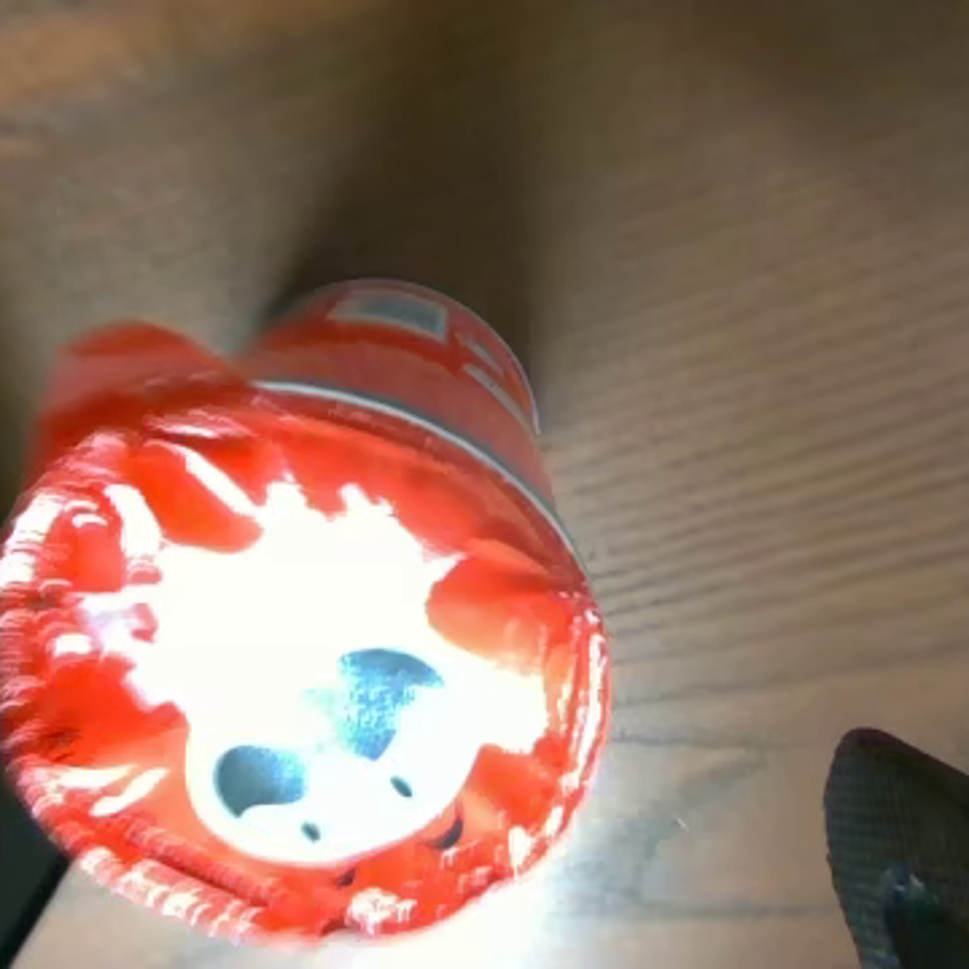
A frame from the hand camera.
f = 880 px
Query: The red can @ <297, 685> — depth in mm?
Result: 94 mm
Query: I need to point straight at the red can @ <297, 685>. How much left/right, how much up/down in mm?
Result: 10 mm left, 12 mm up
